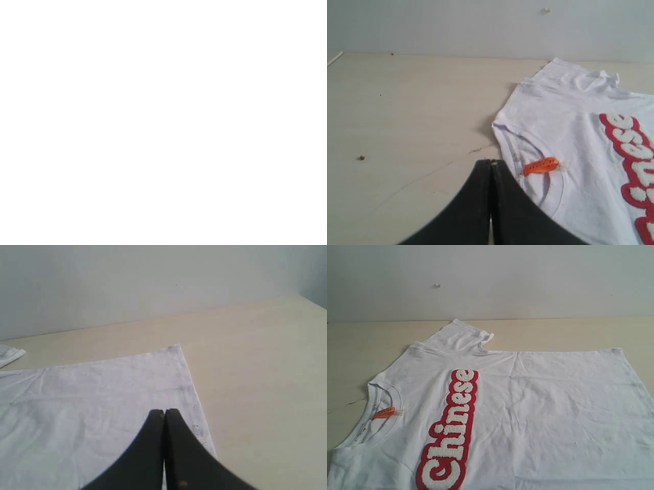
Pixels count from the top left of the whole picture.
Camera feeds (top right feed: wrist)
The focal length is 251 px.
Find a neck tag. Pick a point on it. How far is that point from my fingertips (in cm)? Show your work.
Where the fingertips would meet: at (493, 178), depth ~ 12.0 cm
Neck tag: at (541, 165), depth ~ 34.0 cm
Ahead = object depth - fingertip depth = 34.0 - 12.0 = 22.0 cm
Right of the fingertips ~ 6.8 cm
Down from the fingertips ~ 4.1 cm
Distance = sqrt(ahead**2 + right**2 + down**2) = sqrt(22.0**2 + 6.8**2 + 4.1**2) = 23.4 cm
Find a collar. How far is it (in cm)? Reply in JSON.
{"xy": [530, 139], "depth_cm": 40.6}
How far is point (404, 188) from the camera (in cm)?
32.1
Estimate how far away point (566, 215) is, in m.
0.297
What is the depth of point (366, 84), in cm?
52.8
